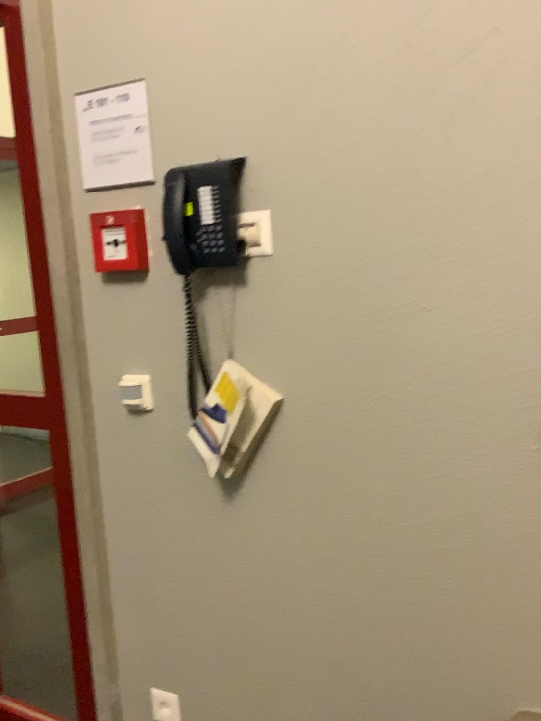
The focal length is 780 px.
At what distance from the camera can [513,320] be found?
1312mm

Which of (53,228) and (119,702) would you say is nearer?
(53,228)

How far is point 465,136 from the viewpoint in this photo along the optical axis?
1.31 meters

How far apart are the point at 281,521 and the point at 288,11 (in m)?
1.01

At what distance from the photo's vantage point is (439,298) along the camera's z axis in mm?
1378

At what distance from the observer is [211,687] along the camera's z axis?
1.83 metres

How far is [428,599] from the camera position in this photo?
1.48 metres

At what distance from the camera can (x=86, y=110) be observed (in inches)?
69.5

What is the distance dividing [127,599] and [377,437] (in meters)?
0.85

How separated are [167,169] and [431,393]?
731mm

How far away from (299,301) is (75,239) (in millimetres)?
614

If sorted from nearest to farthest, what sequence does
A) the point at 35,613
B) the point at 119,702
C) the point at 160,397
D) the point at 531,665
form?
the point at 531,665 → the point at 160,397 → the point at 119,702 → the point at 35,613

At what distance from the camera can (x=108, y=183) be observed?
1.76m

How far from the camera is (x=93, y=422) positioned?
1.90 meters

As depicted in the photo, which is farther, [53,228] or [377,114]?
[53,228]

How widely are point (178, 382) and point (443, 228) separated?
0.69 meters

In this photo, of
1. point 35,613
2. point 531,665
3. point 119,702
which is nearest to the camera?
point 531,665

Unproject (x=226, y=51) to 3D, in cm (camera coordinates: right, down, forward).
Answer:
(-9, -61, 154)

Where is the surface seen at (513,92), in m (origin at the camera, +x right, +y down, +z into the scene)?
(0.39, -0.43, 1.26)

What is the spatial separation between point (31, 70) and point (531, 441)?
1414mm

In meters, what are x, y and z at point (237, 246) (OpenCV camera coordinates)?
(-0.07, -0.23, 1.58)

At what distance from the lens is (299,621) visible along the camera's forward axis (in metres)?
1.66

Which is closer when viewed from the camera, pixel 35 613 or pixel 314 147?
pixel 314 147
